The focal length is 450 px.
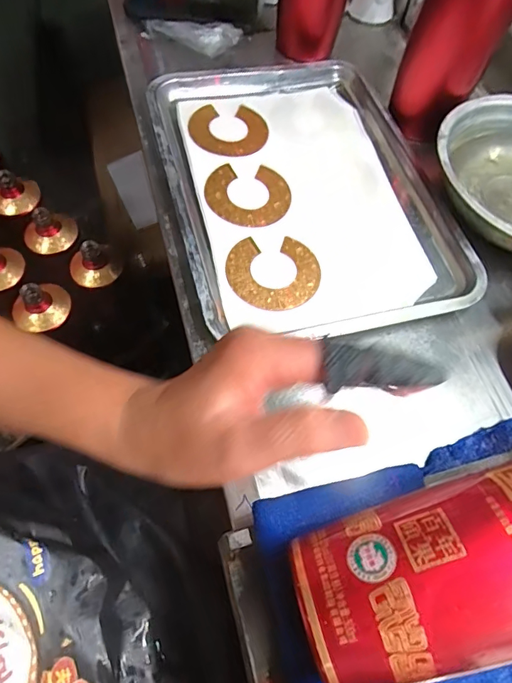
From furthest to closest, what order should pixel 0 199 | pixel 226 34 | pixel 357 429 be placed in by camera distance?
pixel 0 199, pixel 226 34, pixel 357 429

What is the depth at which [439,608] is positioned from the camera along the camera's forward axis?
194mm

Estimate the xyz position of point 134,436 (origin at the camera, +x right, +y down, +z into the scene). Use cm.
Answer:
(-5.9, 4.6, 21.5)

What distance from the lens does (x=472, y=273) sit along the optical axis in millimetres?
408

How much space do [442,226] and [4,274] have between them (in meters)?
0.561

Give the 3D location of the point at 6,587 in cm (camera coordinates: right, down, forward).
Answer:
(-13.7, 13.5, 24.4)

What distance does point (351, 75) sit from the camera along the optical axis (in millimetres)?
523

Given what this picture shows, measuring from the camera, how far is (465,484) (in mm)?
234

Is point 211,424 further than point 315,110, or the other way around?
point 315,110

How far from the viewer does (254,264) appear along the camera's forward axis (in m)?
0.401

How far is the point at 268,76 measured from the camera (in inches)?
20.23

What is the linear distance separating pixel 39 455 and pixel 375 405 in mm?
282

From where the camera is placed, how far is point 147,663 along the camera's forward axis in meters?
0.291

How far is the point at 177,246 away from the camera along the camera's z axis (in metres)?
0.394

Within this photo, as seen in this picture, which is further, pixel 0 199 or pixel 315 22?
pixel 0 199

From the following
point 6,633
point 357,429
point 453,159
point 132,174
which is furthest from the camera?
point 132,174

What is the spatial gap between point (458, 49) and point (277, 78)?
7.60 inches

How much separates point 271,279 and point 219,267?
47 mm

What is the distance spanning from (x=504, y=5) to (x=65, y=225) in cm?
57.9

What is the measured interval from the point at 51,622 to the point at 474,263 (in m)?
0.424

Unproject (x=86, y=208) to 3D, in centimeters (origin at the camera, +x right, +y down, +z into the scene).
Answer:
(-58.5, -45.9, 154.0)

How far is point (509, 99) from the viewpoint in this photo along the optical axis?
0.469 m

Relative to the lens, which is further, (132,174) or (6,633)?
(132,174)
